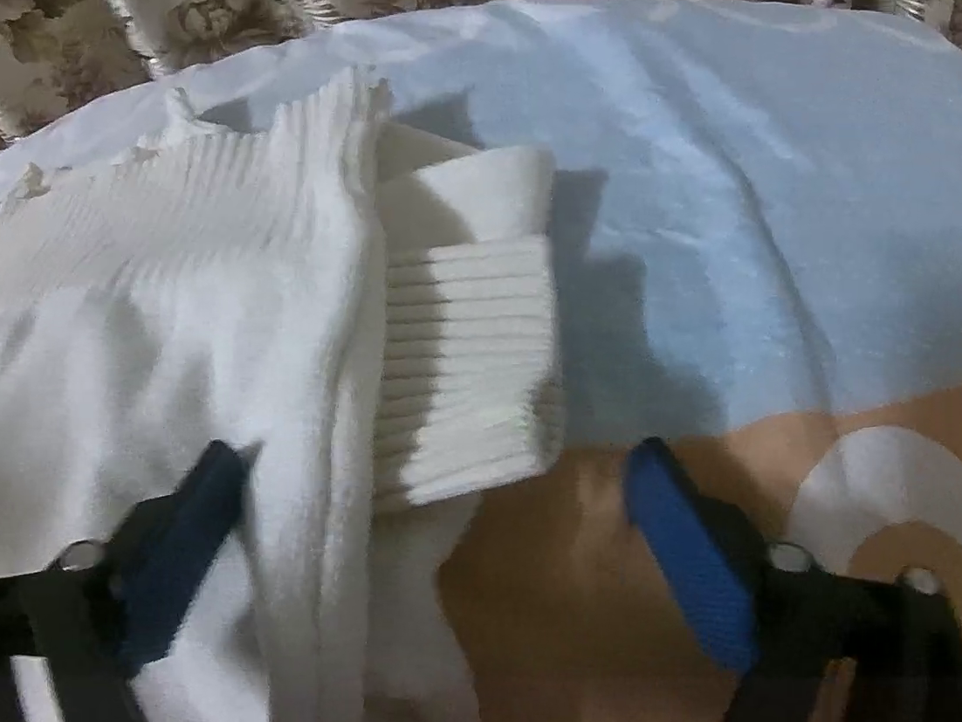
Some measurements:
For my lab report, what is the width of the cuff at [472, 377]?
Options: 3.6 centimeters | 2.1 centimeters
3.6 centimeters
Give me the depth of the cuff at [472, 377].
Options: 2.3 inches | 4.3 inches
4.3 inches
